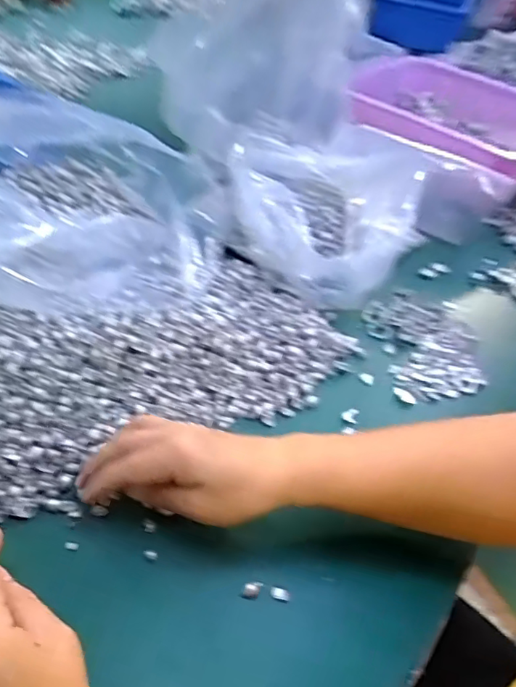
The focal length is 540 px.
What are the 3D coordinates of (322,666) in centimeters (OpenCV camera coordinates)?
(4.1, 19.5, 30.2)

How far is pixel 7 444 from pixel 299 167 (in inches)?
17.56

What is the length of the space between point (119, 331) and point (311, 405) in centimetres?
17.5

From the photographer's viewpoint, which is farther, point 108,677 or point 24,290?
point 24,290

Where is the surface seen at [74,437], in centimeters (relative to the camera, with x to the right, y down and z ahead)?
(-14.0, 7.0, 39.0)

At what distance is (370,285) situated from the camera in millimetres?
587

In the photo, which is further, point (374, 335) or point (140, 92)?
point (140, 92)

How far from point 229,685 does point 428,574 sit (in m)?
0.171

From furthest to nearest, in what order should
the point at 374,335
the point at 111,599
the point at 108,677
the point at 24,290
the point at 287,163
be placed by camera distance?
the point at 287,163 > the point at 374,335 > the point at 24,290 > the point at 111,599 > the point at 108,677

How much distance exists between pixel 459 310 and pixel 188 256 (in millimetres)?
279

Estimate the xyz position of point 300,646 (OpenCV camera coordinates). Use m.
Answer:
(0.029, 0.188, 0.310)

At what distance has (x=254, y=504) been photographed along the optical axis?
1.074ft

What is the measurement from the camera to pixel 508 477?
340 millimetres

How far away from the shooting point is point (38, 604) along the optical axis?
21.6cm

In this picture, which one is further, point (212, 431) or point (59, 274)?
point (59, 274)

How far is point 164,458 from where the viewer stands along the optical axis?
327 mm

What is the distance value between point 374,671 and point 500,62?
3.136 ft

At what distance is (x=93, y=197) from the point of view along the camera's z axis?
552mm

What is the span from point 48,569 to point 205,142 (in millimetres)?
553

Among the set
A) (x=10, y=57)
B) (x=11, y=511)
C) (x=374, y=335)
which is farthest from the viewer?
(x=10, y=57)

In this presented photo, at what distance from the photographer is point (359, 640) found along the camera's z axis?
32.2 cm

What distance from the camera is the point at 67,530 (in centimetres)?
34.0

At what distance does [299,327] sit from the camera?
53.2 centimetres
